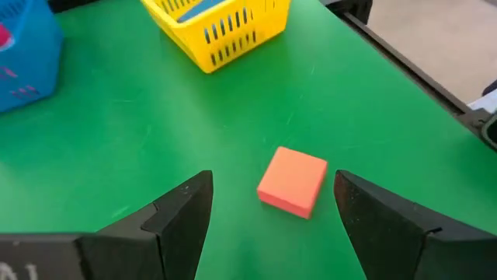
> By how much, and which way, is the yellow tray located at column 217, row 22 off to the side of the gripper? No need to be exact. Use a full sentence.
Laterally, the yellow tray located at column 217, row 22 lies away from the gripper tips by 4 centimeters to the left.
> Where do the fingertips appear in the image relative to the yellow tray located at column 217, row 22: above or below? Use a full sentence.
The fingertips appear below the yellow tray located at column 217, row 22 in the image.
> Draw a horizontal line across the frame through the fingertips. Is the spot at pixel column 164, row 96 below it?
No.
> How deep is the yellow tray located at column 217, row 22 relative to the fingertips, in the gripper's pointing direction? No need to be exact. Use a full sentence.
Projected onto the approach axis, the distance from the fingertips to the yellow tray located at column 217, row 22 comes to 12 centimeters.
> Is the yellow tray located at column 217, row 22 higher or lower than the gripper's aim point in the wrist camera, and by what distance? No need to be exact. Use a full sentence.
In the wrist view, the vertical jog that puts the tool tip in line with the yellow tray located at column 217, row 22 is 8 centimeters up.
